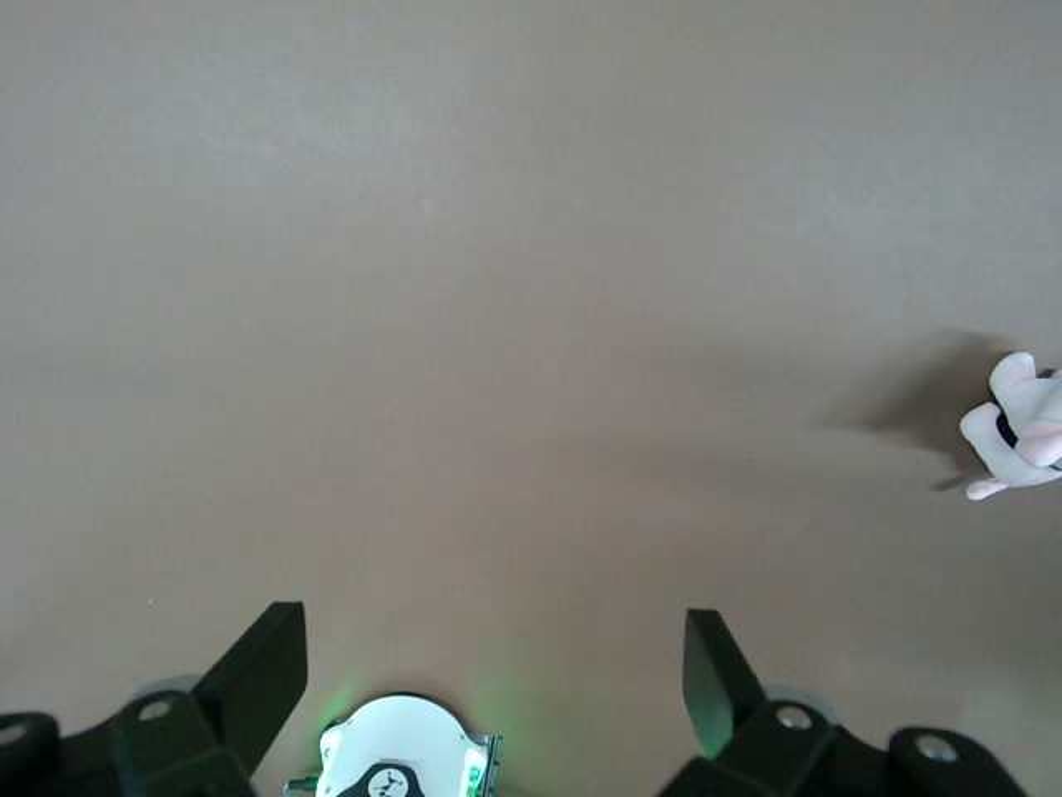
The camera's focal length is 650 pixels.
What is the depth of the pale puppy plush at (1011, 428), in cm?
60.6
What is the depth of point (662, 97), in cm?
55.1
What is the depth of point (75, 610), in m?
0.68
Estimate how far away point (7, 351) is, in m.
0.61
